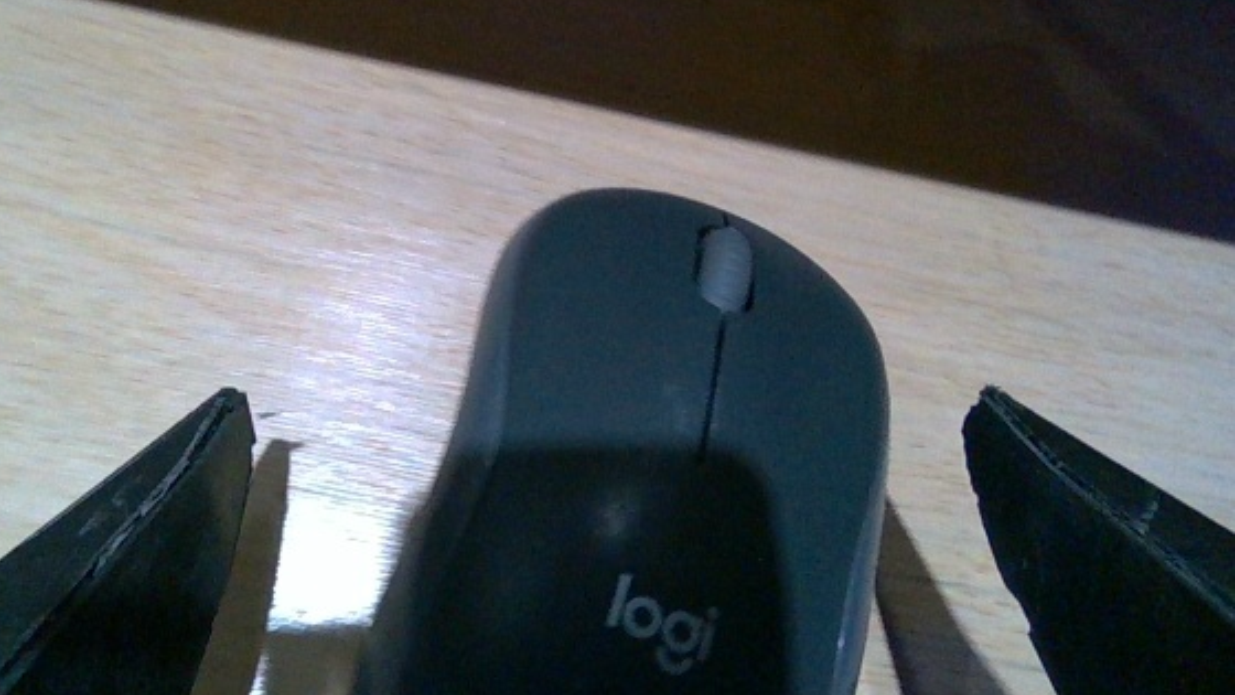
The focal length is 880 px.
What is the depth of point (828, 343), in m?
0.110
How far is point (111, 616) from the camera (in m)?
0.073
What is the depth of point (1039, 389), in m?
0.146
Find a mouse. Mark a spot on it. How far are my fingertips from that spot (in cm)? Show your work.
Where the fingertips would meet: at (599, 426), depth ~ 10.0 cm
Mouse: at (662, 462), depth ~ 9.4 cm
Ahead = object depth - fingertip depth = 9.4 - 10.0 = -0.6 cm
Right of the fingertips ~ 0.6 cm
Down from the fingertips ~ 0.2 cm
Total distance = sqrt(ahead**2 + right**2 + down**2) = sqrt((-0.6)**2 + 0.6**2 + 0.2**2) = 0.9 cm
